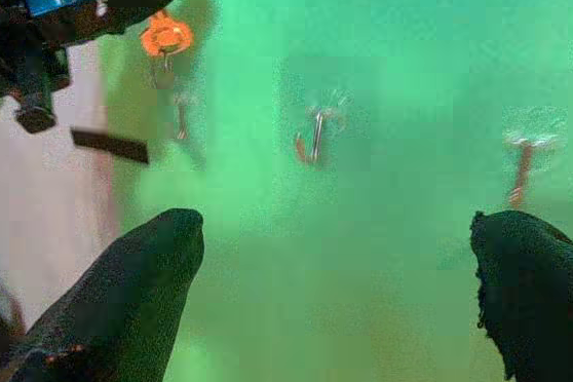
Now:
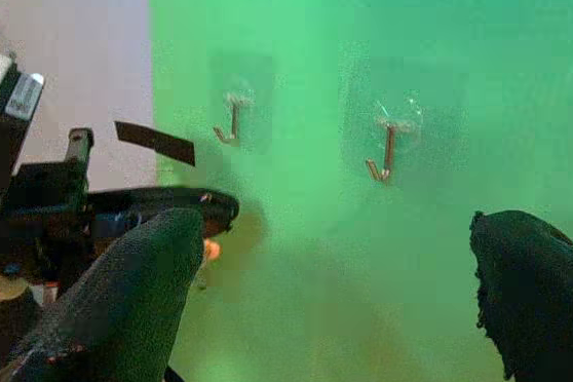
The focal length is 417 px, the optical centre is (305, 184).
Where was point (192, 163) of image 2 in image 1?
[145, 161]
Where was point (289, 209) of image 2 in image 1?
[236, 201]
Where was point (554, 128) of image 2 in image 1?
[453, 109]
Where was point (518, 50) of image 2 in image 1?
[419, 41]
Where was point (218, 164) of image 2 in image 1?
[169, 162]
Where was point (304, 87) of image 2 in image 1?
[241, 83]
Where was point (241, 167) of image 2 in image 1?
[191, 163]
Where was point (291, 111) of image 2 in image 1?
[231, 106]
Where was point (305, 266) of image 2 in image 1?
[255, 253]
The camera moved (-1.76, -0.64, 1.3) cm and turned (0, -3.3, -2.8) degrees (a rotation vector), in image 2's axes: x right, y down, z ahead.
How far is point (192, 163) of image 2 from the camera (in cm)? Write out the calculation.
Same point in image 1: (145, 161)
Lens distortion: small
With the camera's turn undone = (145, 161) rotated by (0, 3.3, 2.8) degrees = (173, 154)
Shift in x = 173 - 192 = -19 px
Pixels from centre = 173 - 305 = -132 px
Depth = (focal length * move right - pixels from centre * move ahead) / shift = (417 * (-1.76) - (-132) * 1.3) / (-19) = (-733.92 - (-171.6)) / (-19) = -562.32 / (-19) = 29.6 cm
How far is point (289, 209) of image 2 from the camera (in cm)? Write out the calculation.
Same point in image 1: (236, 201)
Lens distortion: small
With the camera's turn undone = (236, 201) rotated by (0, 3.3, 2.8) degrees = (260, 198)
Shift in x = 260 - 289 = -29 px
Pixels from centre = 260 - 305 = -45 px
Depth = (focal length * move right - pixels from centre * move ahead) / shift = (417 * (-1.76) - (-45) * 1.3) / (-29) = (-733.92 - (-58.5)) / (-29) = -675.42 / (-29) = 23.3 cm
